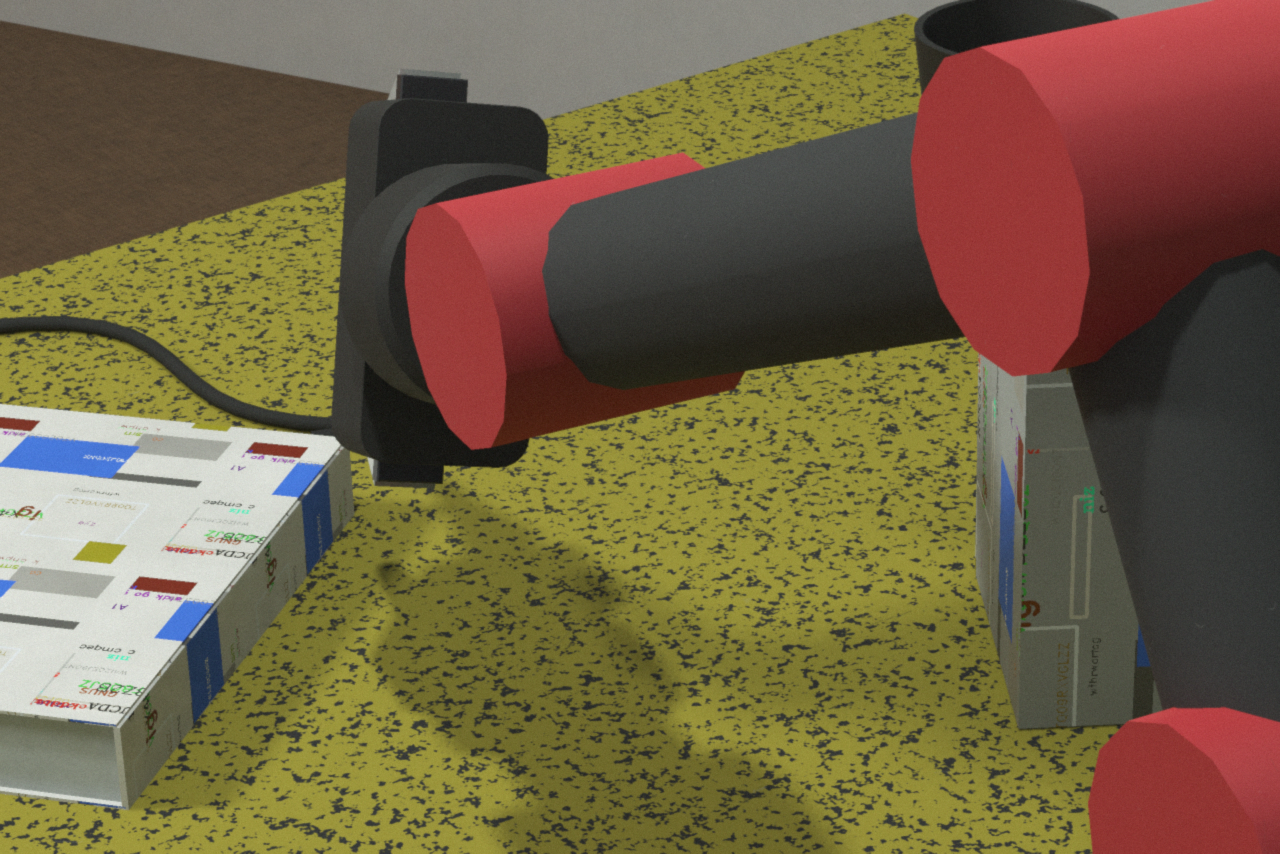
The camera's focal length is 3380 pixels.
Identify the one closer to the camera: pixel (403, 95) or pixel (596, 251). Reply in plain English. Pixel (403, 95) and pixel (596, 251) differ in depth, and the closer of them is pixel (596, 251).
For this image, is the camera closer to pixel (442, 400) or not, when compared with pixel (985, 0)? Answer yes or no. yes
Is pixel (894, 350) nearer the camera than pixel (799, 590), or is it the reverse? Reply in plain English. In this photo, of pixel (894, 350) and pixel (799, 590), the one closer to the camera is pixel (799, 590).
Tell me how far into the scene pixel (1154, 497) sits, measured from the camera. [inches] Reply in plain English. Pixel (1154, 497) has a depth from the camera of 23.9 inches.
